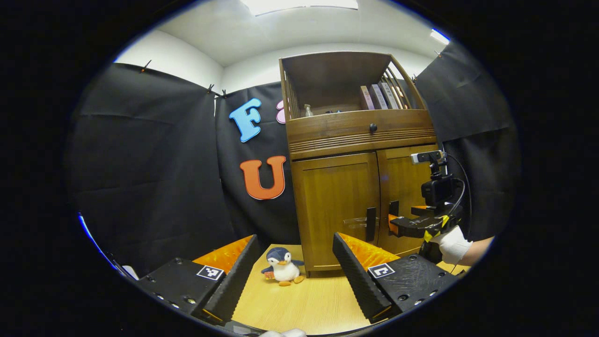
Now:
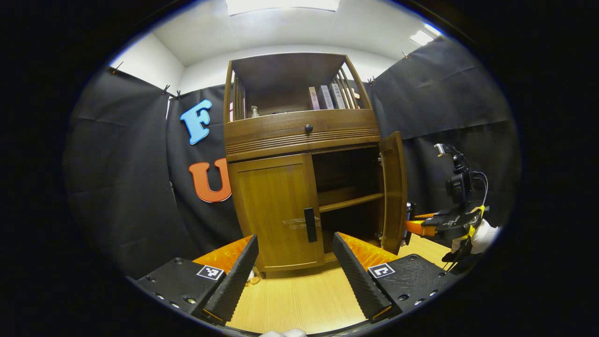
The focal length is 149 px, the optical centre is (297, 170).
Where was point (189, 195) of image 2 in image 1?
[239, 192]
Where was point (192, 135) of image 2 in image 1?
[243, 133]
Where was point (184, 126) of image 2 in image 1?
[234, 124]
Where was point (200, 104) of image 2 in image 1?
[248, 103]
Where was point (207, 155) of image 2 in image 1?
[259, 153]
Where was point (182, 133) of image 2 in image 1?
[232, 131]
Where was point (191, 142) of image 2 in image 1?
[242, 140]
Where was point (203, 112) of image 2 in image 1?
[253, 110]
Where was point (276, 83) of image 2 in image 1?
[327, 81]
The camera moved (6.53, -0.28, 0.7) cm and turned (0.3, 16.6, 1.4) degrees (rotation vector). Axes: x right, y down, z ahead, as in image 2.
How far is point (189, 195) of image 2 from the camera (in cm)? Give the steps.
In image 1: (239, 192)
Lens distortion: too large to triangulate
Estimated depth: about 77.8 cm
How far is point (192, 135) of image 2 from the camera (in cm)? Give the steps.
In image 1: (243, 133)
Lens distortion: too large to triangulate
Estimated depth: about 78.9 cm
